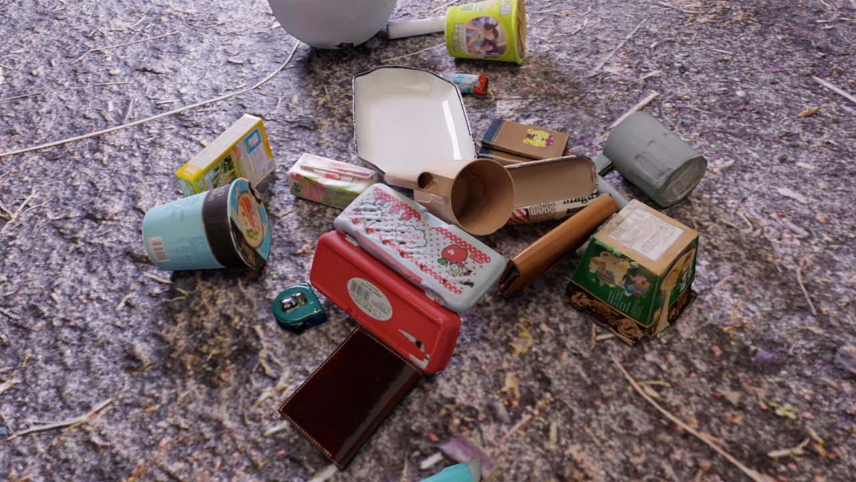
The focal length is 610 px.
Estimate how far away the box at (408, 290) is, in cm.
66.1
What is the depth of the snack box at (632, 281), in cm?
65.9
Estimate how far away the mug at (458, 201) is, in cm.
70.4
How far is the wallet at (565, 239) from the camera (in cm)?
67.9
